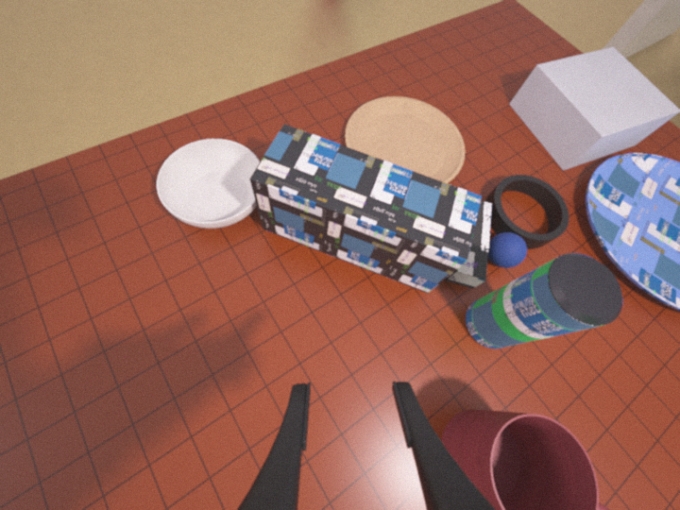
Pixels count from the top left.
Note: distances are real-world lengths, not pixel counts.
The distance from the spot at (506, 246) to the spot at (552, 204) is 11.7 cm.
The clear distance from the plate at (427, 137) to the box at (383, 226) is 3.7 cm.
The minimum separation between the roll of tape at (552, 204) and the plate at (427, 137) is 4.8 cm.
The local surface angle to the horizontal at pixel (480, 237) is 0°.
